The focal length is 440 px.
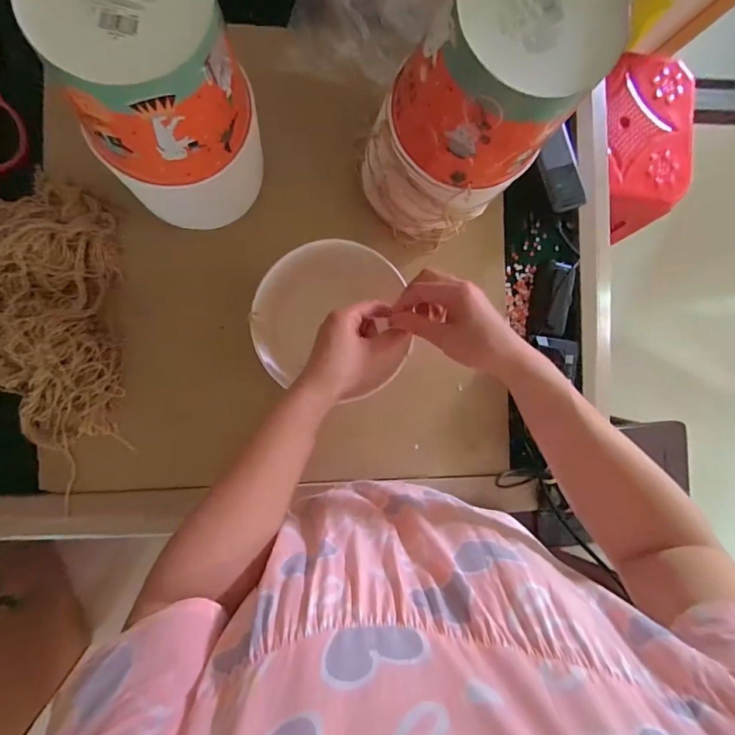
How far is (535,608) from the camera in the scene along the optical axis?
0.282 metres

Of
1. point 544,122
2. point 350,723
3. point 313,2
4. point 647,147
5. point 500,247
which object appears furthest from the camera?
point 647,147

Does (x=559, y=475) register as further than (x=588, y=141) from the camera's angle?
No

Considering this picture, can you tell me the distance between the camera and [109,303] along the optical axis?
1.631 ft

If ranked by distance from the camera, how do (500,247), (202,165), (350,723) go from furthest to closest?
(500,247) > (202,165) > (350,723)

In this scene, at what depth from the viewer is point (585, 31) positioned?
0.324m

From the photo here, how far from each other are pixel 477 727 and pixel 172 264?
535 millimetres

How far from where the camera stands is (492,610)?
0.285 m

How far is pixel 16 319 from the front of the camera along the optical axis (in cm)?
43.3

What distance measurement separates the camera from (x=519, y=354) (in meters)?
0.368

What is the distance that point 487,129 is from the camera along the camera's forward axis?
0.348 meters

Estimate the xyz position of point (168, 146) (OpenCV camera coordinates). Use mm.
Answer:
(-163, -182, 339)

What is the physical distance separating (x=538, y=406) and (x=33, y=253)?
531mm

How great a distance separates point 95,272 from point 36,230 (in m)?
0.069

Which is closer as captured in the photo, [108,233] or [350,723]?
[350,723]

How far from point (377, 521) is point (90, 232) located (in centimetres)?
44.2

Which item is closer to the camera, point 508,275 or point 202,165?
point 202,165

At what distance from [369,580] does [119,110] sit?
373 millimetres

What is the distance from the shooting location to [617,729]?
0.219 meters

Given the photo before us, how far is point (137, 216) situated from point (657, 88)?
980 mm

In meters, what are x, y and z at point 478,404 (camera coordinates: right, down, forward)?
(0.145, 0.047, 0.593)

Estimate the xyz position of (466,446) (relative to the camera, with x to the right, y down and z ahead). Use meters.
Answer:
(0.130, 0.104, 0.602)

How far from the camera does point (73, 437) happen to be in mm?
499
